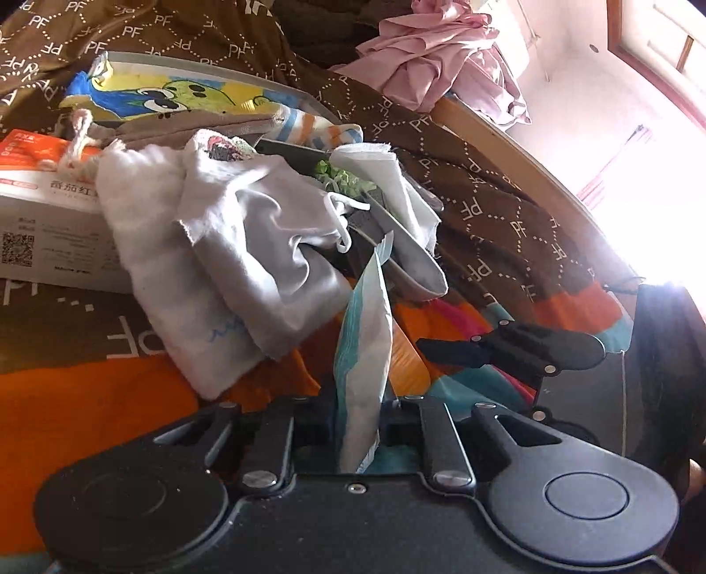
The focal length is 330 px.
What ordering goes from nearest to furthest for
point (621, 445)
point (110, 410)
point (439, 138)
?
point (110, 410)
point (621, 445)
point (439, 138)

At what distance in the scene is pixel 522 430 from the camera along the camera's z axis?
0.261 ft

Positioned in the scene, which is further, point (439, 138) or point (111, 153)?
point (439, 138)

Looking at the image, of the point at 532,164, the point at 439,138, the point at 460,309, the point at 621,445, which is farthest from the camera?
the point at 532,164

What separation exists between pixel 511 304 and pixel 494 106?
550mm

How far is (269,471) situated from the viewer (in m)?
0.06

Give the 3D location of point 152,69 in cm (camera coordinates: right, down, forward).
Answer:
(-28.1, -32.4, 30.0)

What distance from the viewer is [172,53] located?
342mm

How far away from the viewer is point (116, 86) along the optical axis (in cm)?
25.4

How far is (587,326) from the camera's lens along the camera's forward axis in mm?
359

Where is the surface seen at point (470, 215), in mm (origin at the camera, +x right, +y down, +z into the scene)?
(160, -127, 436)

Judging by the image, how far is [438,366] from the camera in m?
0.23

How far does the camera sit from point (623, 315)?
402 millimetres

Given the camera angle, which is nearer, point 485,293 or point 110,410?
point 110,410

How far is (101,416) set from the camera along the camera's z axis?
8.5 centimetres

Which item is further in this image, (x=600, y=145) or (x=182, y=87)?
(x=600, y=145)

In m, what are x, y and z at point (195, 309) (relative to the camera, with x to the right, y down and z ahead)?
(-0.064, 0.002, 0.120)

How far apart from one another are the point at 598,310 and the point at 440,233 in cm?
26.1

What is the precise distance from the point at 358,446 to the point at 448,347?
0.482 feet

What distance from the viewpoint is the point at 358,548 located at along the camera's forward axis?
4.3 centimetres

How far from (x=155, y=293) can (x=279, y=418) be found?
7.1 cm

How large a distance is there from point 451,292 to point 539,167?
39.1 cm

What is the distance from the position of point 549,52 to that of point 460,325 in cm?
301.6
